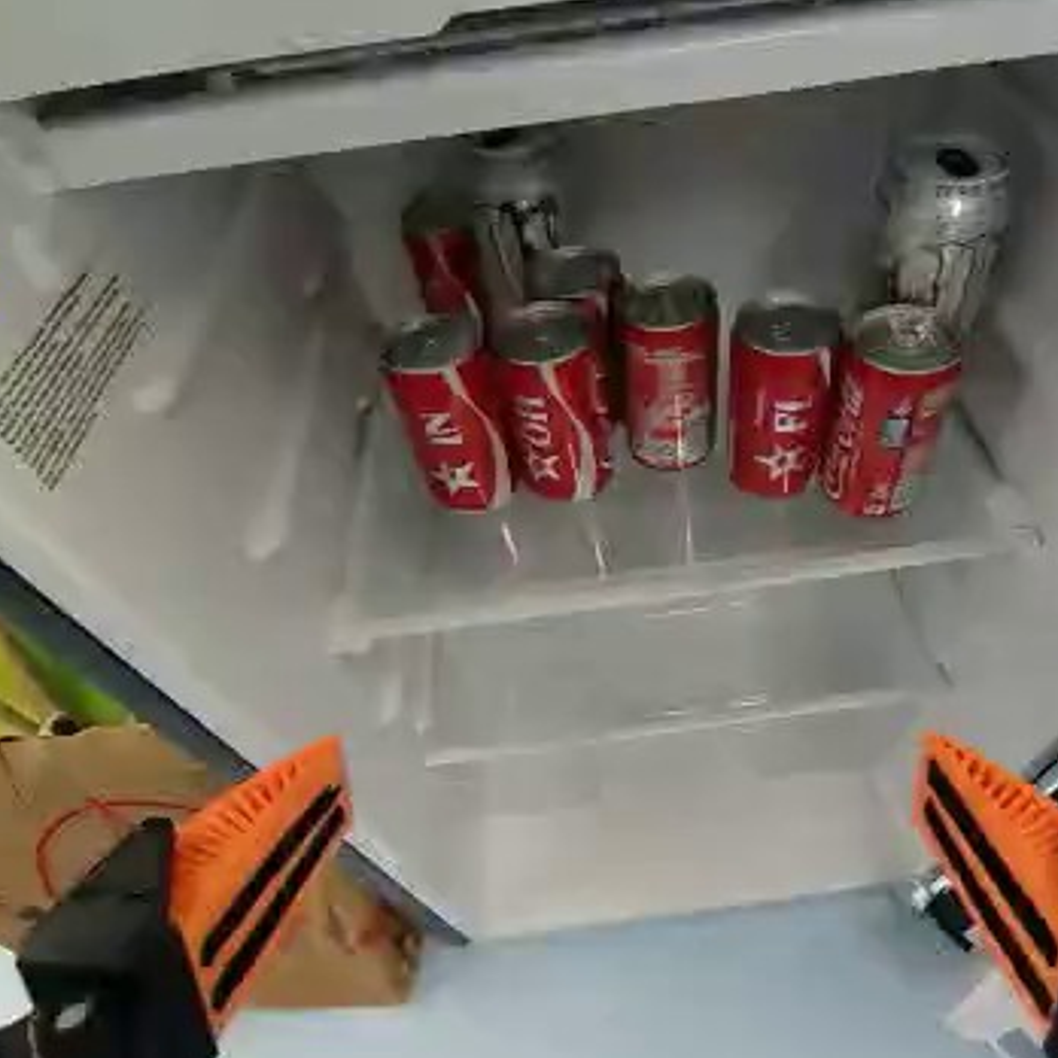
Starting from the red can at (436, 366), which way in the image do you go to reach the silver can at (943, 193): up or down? up
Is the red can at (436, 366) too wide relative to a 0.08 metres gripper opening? No
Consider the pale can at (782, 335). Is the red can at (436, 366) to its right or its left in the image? left
